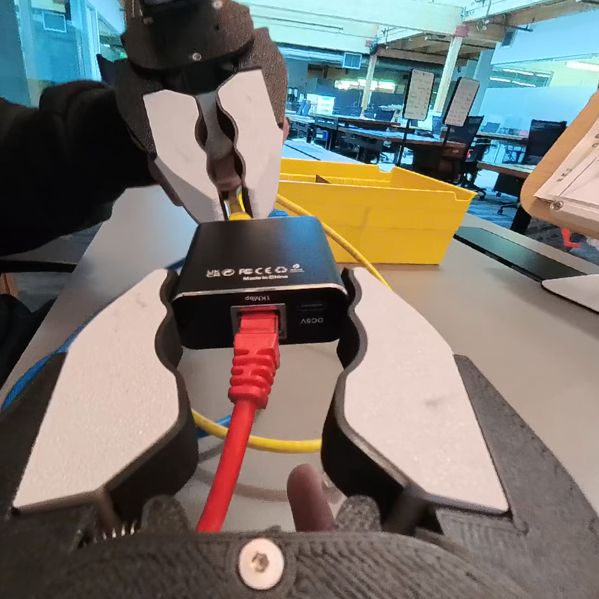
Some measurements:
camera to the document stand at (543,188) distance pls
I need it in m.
About 0.502 meters.
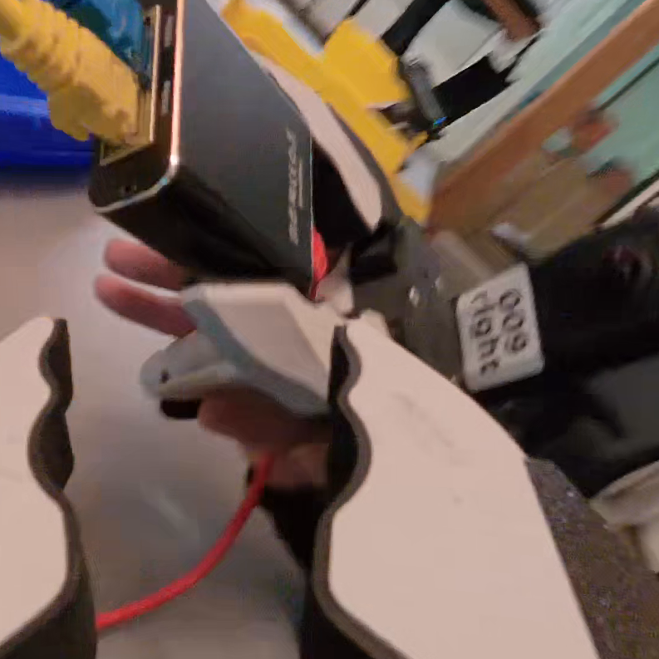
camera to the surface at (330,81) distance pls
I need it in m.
About 0.844 meters.
